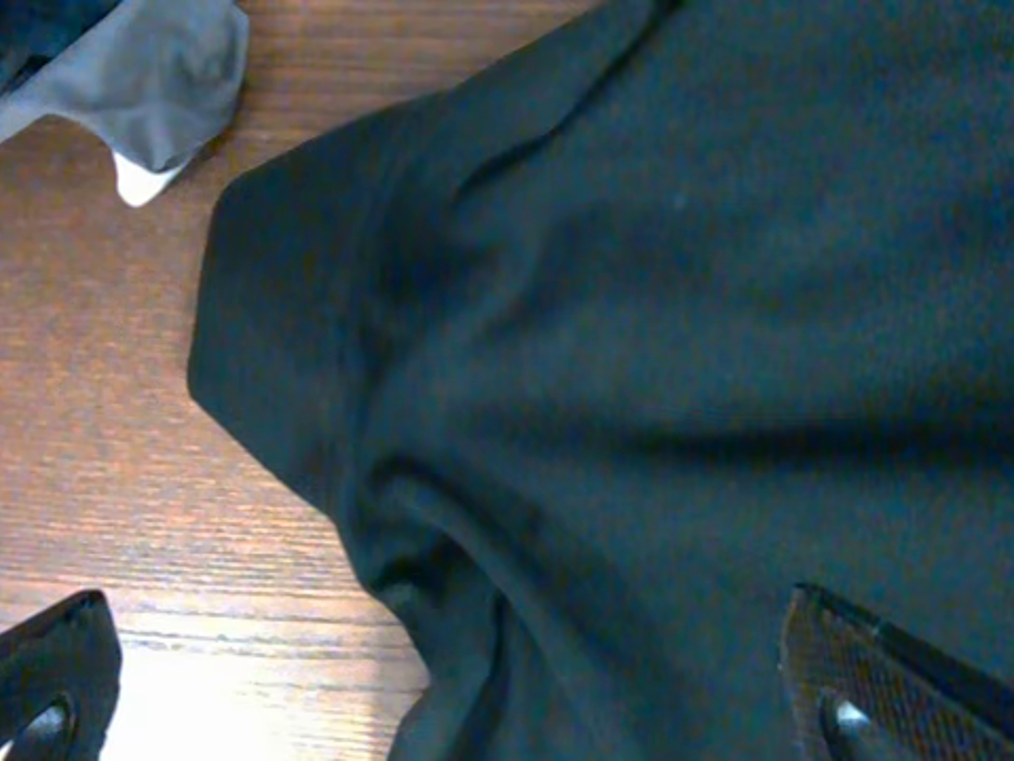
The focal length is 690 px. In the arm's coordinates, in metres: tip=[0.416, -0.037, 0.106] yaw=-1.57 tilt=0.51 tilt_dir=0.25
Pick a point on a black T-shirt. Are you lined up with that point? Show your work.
Black T-shirt: pixel (660, 337)
Where the gripper would land: (502, 509)
Error right in the image ≈ 0.046 m
Error up in the image ≈ 0.052 m
Image right, in the arm's axes = (cos(yaw), sin(yaw)) = (cos(-1.57), sin(-1.57)) = (0.001, -1.000)
Image up, in the arm's axes = (-sin(yaw), cos(yaw)) = (1.000, 0.001)
Move = error right × image right + error up × image up = 0.046 × (0.001, -1.000) + 0.052 × (1.000, 0.001) = (0.052, -0.046) m
Goal = tip + move = (0.416, -0.037) + (0.052, -0.046) = (0.468, -0.083) m
Distance to move = √(0.052² + (-0.046)²) = 0.069 m
Lined up (within 0.02 m)? 0.069 ≥ 0.02, so no
